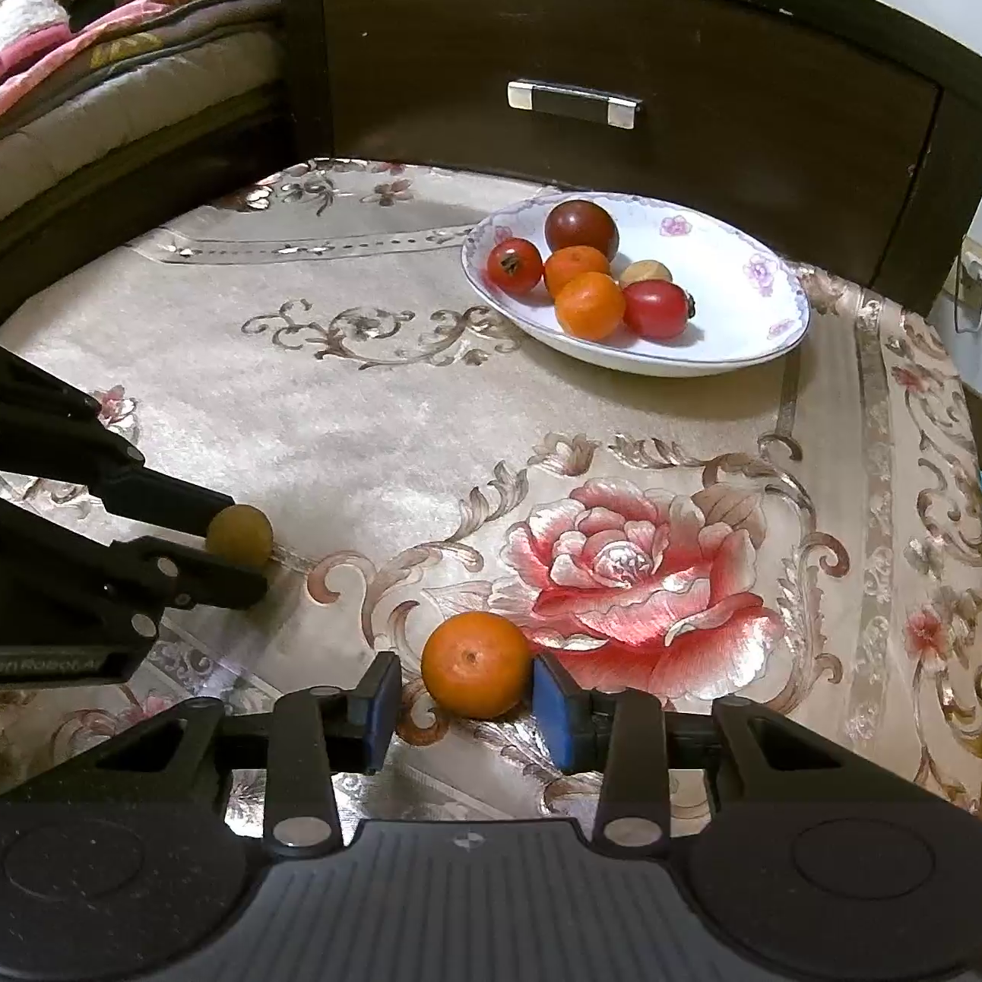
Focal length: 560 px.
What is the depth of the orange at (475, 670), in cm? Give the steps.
True size ≈ 2.6 cm
Edge pixels: (470, 717), (483, 612)
Size in pixels = √((483 - 470)² + (717 - 612)²) = 106 px
Depth = focal length × true size / size in pixels = 560 × 2.6 / 106 = 13.7 cm
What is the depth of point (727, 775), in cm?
6.9
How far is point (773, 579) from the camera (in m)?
0.181
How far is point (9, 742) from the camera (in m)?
0.143
